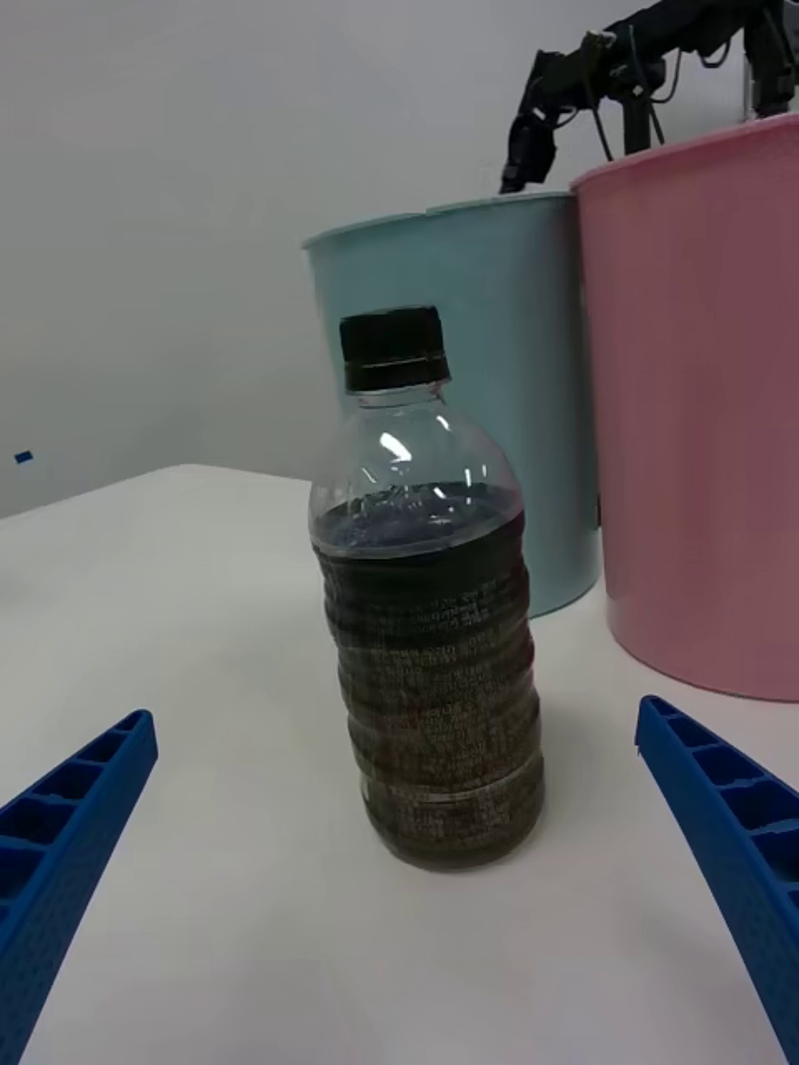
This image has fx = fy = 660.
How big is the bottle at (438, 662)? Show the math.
Physical size ≈ 17.7 cm
Opposite edges: (384, 312), (469, 863)
Apparent size = √((469 − 384)² + (863 − 312)²) = 558 px
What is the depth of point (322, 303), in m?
0.35
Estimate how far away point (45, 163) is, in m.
1.21
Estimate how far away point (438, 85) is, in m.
1.85
